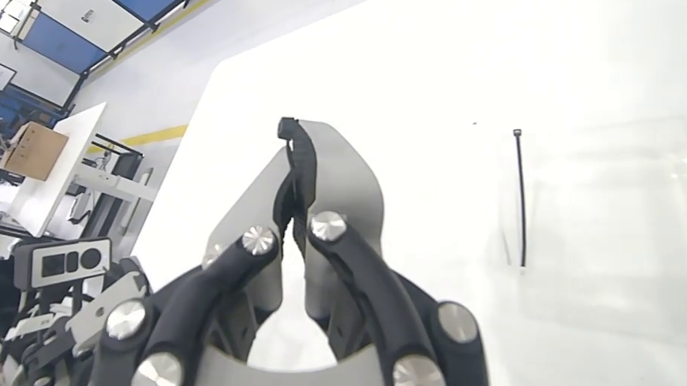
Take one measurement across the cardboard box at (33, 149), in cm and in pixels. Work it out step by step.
Real size ≈ 23.5 cm
Opposite edges: (20, 174), (46, 127)
Size in the image = √((46 - 20)² + (174 - 127)²) = 54 px
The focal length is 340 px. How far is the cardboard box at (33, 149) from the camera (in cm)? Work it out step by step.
Distance = focal length × real size / size in the image = 340 × 23.5 / 54 = 148.0 cm
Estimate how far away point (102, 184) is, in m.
1.465
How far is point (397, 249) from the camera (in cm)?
29.9
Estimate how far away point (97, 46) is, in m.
4.408
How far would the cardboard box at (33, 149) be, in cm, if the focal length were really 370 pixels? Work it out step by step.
Distance = focal length × real size / size in the image = 370 × 23.5 / 54 = 161.0 cm
